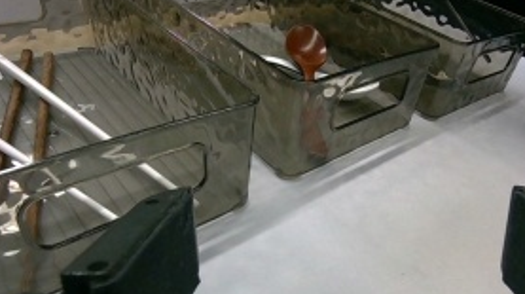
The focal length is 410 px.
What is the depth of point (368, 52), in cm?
38.8
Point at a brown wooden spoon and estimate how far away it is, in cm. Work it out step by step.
Location: (306, 46)
Edge pixels: (292, 60), (323, 38)
Apparent span = √((323 - 292)² + (60 - 38)²) = 38 px
Actual span ≈ 3.7 cm
Distance from the camera = focal length · actual span / apparent span = 410 · 3.7 / 38 = 39.9 cm
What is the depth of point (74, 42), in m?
0.375
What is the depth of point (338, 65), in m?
0.428
